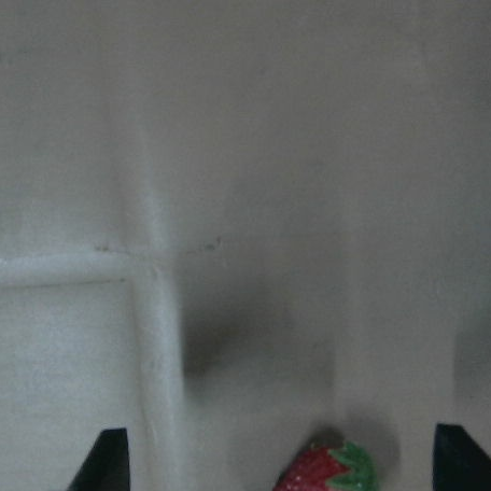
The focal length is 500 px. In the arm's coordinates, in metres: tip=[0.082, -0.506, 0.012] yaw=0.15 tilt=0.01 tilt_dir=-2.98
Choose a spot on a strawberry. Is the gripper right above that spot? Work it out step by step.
Strawberry: pixel (328, 481)
Where the gripper would land: (276, 422)
Error right in the picture ≈ 0.015 m
Error up in the picture ≈ -0.009 m
Picture right, in the arm's axes = (cos(yaw), sin(yaw)) = (cos(0.15), sin(0.15)) = (0.989, 0.149)
Picture up, in the arm's axes = (-sin(yaw), cos(yaw)) = (-0.149, 0.989)
Move = error right · picture right + error up · picture up = 0.015 · (0.989, 0.149) + (-0.009) · (-0.149, 0.989) = (0.016, -0.007) m
Target = tip + move = (0.082, -0.506) + (0.016, -0.007) = (0.098, -0.513) m
Length of the move = √(0.016² + (-0.007)²) = 0.017 m
Lined up (within 0.02 m)? 0.017 < 0.02, so yes
